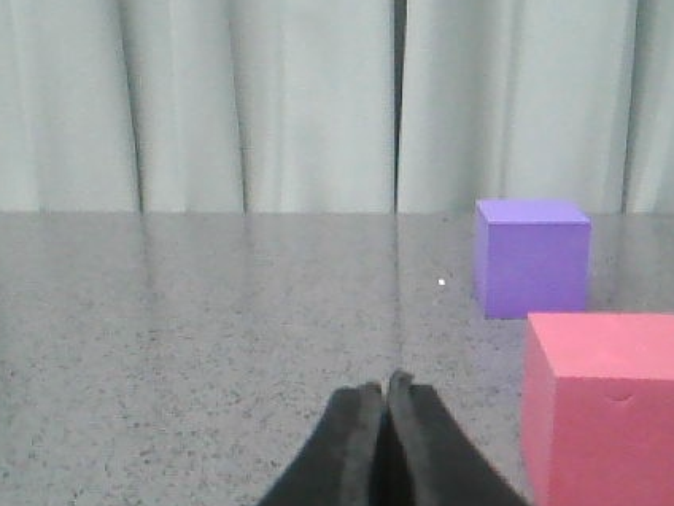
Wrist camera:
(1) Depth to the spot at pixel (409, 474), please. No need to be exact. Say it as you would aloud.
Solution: Nine centimetres.
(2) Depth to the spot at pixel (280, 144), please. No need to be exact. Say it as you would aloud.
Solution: Seventy-four centimetres.
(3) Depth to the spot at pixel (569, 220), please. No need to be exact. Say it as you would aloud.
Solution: Forty-six centimetres.
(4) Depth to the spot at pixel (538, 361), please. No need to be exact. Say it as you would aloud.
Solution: Twenty-nine centimetres.
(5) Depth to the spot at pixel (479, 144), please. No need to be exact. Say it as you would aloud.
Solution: Seventy-four centimetres.
